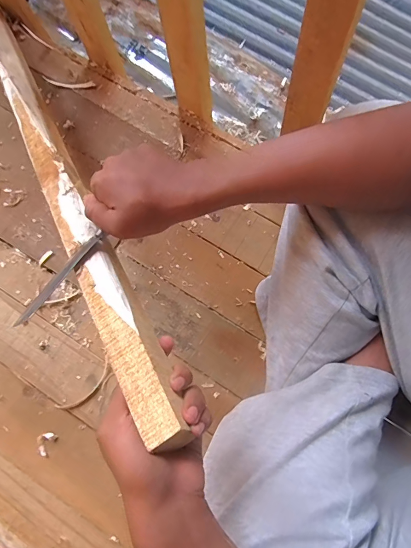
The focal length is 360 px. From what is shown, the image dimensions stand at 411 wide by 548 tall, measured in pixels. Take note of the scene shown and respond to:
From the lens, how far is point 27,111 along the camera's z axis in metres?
0.494

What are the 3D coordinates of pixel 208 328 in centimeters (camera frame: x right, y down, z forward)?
(0.7, 8.5, 54.9)

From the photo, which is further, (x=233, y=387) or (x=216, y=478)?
(x=233, y=387)

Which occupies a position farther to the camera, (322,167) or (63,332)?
(63,332)

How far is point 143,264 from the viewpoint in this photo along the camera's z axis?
58.0 cm

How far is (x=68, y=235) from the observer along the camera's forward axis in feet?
1.250

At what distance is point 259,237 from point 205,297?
0.434ft

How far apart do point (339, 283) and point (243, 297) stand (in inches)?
7.98

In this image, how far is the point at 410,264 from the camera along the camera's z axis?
0.350m

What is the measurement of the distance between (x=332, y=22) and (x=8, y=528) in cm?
70.1

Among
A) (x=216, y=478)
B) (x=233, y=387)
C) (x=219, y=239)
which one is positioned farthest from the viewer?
(x=219, y=239)

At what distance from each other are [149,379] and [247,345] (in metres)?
0.270

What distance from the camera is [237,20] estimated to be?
1.300 m

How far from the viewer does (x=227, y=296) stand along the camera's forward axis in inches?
21.96

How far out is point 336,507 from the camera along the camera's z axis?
0.325 metres

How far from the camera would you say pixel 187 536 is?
0.257 metres

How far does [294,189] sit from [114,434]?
0.855ft

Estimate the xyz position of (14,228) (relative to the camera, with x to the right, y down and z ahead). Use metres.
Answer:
(-0.312, -0.074, 0.605)

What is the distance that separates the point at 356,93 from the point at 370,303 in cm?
118.4

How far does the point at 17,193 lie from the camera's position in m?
0.618

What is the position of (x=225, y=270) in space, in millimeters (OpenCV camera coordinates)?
(34, -5, 569)

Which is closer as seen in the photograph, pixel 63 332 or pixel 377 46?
pixel 63 332

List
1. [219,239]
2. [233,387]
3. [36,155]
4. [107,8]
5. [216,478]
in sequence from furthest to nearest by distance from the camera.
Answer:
[107,8]
[219,239]
[233,387]
[36,155]
[216,478]
